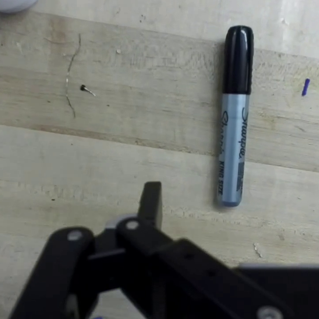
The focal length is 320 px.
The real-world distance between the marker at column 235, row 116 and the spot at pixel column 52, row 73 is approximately 15.0 cm.
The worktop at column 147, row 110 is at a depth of 26.9 cm.
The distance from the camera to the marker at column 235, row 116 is 24.1 cm.
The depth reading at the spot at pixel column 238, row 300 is 7.2 cm.
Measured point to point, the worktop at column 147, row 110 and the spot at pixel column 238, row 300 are 21.2 cm apart.
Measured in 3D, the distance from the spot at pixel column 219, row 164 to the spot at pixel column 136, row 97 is 8.9 cm.
